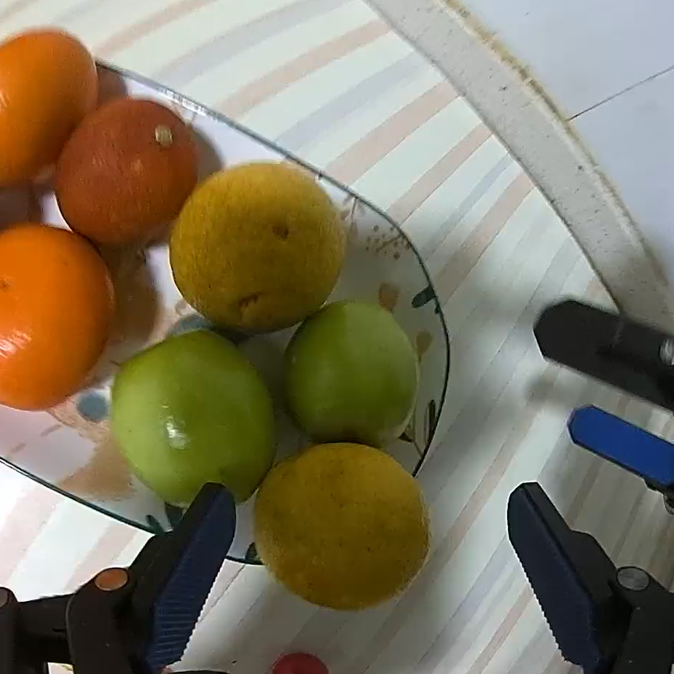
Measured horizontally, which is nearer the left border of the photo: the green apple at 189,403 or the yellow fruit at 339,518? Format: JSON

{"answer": "the green apple"}

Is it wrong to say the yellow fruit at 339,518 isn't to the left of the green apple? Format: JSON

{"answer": "no"}

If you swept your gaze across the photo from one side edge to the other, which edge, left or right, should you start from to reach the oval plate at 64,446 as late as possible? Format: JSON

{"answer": "right"}

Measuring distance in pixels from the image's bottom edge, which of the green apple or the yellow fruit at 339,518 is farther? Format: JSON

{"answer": "the green apple"}

